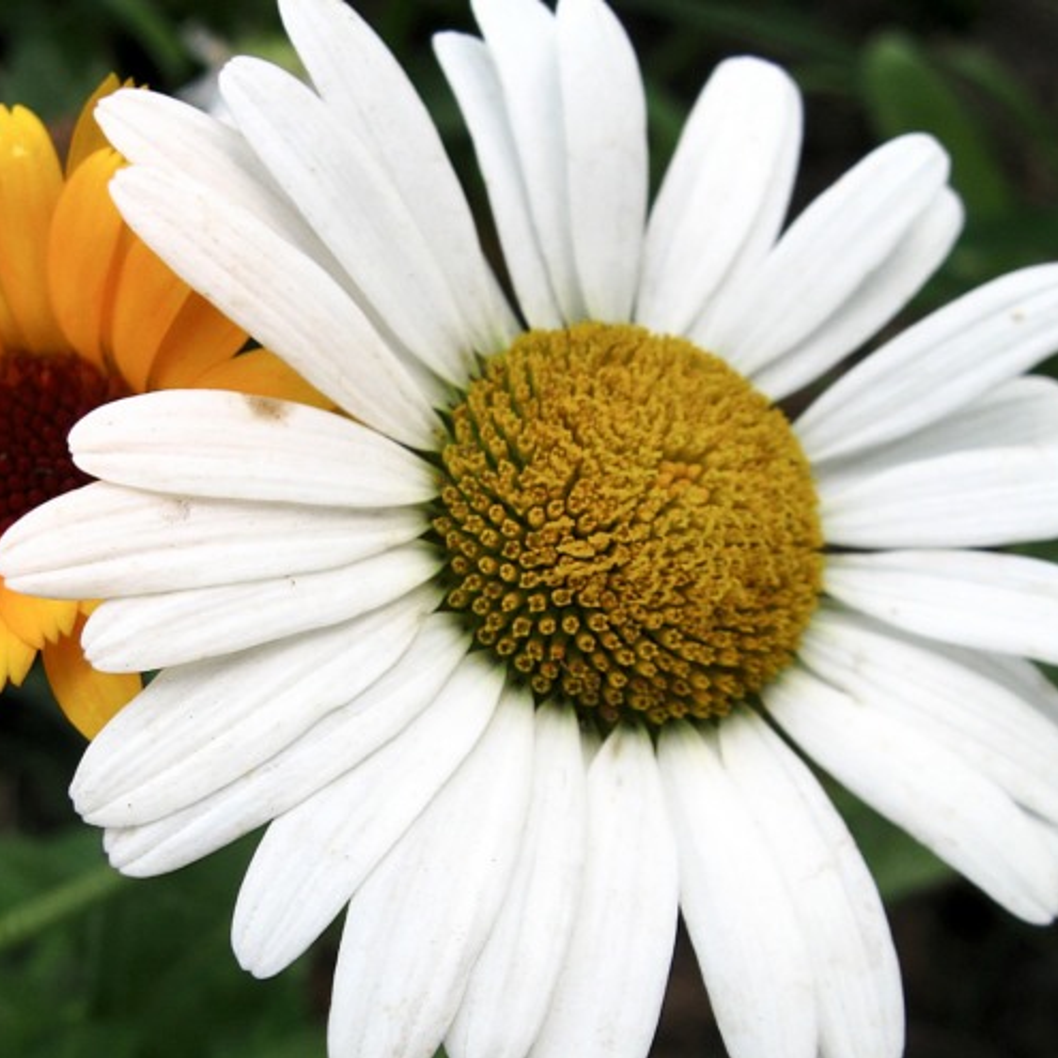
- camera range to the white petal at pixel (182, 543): 12.6 cm
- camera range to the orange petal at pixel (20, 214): 13.6 cm
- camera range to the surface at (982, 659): 15.0 cm
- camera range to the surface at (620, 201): 14.9 cm
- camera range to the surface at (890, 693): 14.8 cm
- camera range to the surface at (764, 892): 13.7 cm
